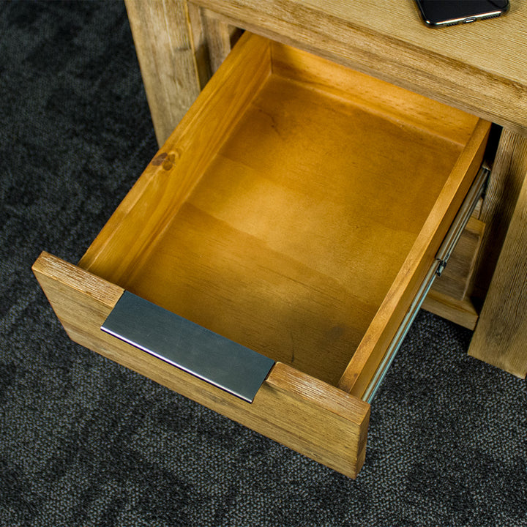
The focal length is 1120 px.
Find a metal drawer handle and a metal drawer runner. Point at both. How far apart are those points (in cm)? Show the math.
Metal drawer handle: at (187, 345), depth ≈ 97.0 cm
Metal drawer runner: at (430, 277), depth ≈ 106.3 cm
Offset in the image plane ≈ 23.2 cm
Depth offset = 106.3 − 97.0 = 9.3 cm
Straight-line distance = √(offset in the image plane² + depth offset²) = √(23.2² + 9.3²) = 25.0 cm
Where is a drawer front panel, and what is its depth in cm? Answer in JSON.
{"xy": [270, 408], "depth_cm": 98.6}
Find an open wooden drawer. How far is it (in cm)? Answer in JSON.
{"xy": [282, 238], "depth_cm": 113.6}
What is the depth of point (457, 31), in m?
1.01
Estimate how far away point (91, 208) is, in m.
1.49
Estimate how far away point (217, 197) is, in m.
1.16
